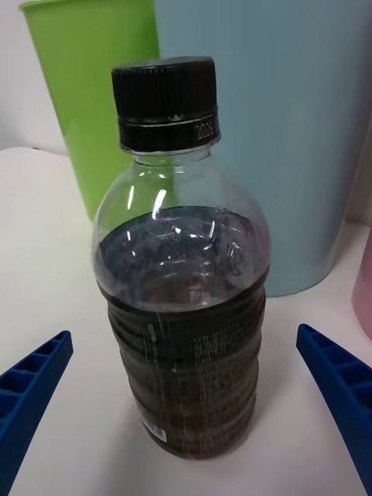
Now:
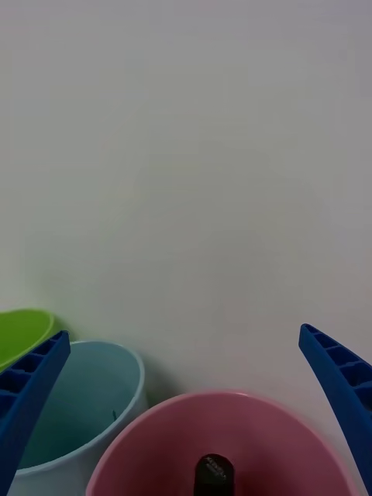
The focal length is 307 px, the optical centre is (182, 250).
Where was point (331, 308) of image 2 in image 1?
out of view
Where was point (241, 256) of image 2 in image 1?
out of view
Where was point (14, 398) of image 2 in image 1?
on the gripper
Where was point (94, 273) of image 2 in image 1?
out of view
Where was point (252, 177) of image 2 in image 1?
out of view
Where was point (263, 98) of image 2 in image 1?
out of view
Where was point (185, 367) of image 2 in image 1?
out of view
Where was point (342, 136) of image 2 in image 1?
out of view
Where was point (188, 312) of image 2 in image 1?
out of view
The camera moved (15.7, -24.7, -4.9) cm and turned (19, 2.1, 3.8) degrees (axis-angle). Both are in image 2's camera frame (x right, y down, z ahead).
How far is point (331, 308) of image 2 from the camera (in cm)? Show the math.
Match in image 1: out of view, so can't triangulate
Depth ≈ 23.0 cm
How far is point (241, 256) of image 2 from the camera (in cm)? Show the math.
Match in image 1: out of view, so can't triangulate
Depth ≈ 25.7 cm
